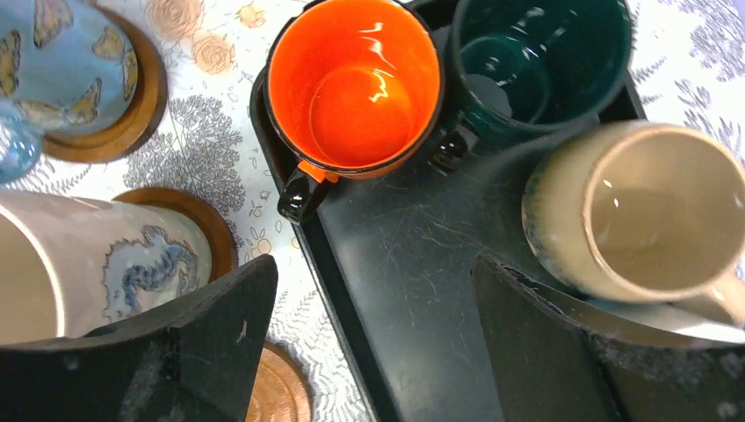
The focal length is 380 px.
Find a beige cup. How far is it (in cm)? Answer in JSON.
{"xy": [651, 207], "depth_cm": 23.0}
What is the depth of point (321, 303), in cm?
27.3
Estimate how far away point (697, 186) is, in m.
0.197
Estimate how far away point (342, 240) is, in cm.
27.1
